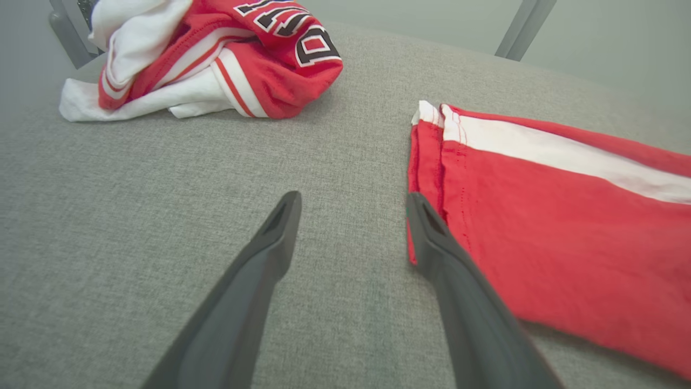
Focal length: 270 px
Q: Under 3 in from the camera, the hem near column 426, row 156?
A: no
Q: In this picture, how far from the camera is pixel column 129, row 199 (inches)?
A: 5.6 in
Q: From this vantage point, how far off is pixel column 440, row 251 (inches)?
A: 3.1 in
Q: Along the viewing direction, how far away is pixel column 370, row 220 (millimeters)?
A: 152 mm
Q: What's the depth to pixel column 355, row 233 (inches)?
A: 5.8 in
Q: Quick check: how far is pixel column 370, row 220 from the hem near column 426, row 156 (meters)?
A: 0.062 m
